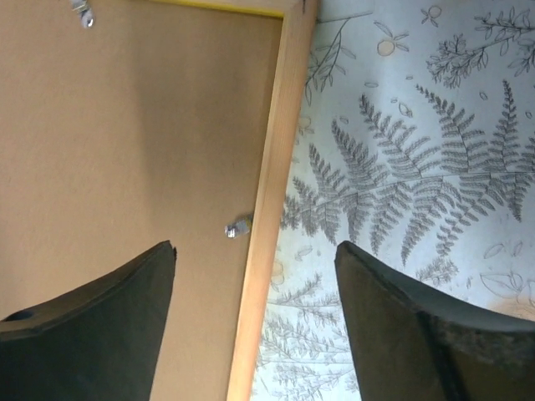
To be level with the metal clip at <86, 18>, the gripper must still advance 121 mm.
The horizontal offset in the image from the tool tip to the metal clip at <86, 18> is 92 mm left.
